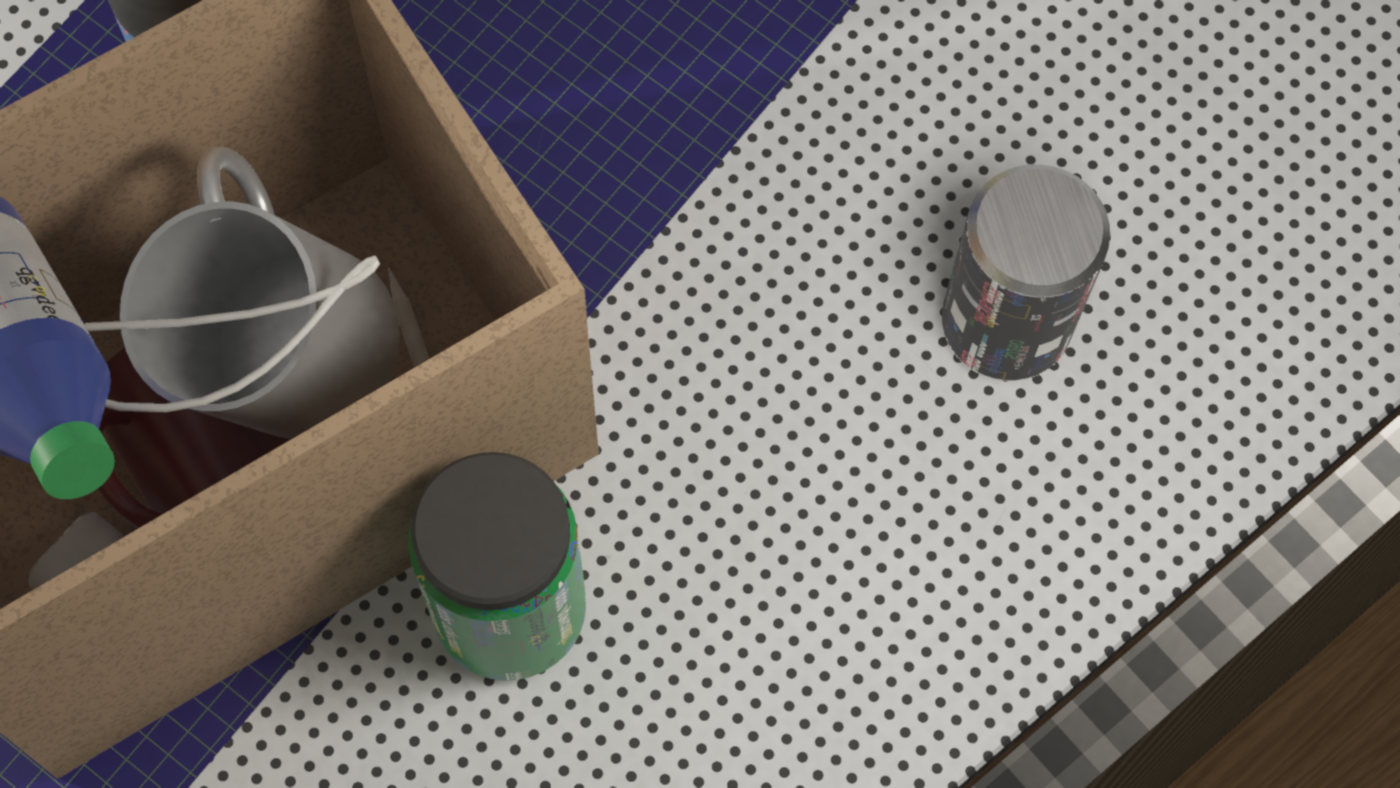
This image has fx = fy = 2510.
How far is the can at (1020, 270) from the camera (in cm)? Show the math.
Physical span: about 6.3 cm
Edges: (958, 250), (1089, 294)
Span in the image = sqrt((1089 - 958)^2 + (294 - 250)^2) = 138 px
Depth = focal length * physical span / span in the image = 2510 * 6.3 / 138 = 114.6 cm
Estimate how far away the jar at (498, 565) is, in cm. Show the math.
Physical span: about 7.1 cm
Edges: (417, 579), (579, 552)
Span in the image = sqrt((579 - 417)^2 + (579 - 552)^2) = 164 px
Depth = focal length * physical span / span in the image = 2510 * 7.1 / 164 = 108.7 cm
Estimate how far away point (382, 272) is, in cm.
126.5
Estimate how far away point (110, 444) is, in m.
1.23
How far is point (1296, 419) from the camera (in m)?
1.25
